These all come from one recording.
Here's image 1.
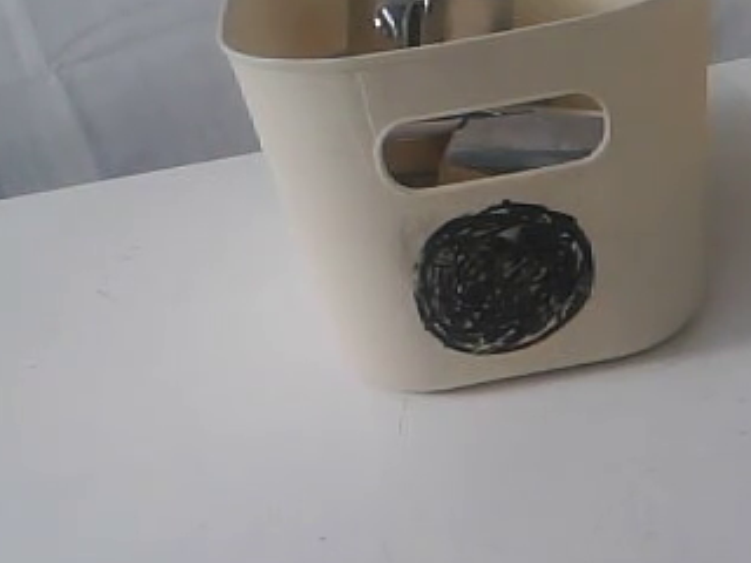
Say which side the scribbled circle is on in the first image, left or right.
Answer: Right.
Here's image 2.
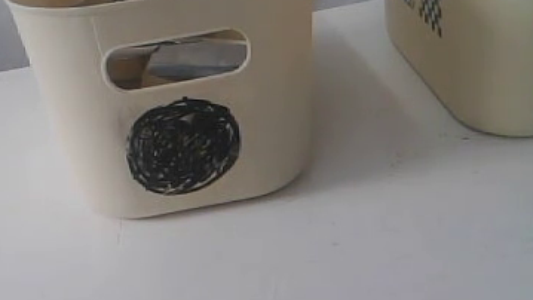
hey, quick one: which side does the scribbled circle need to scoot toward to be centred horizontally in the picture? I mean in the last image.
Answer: Right.
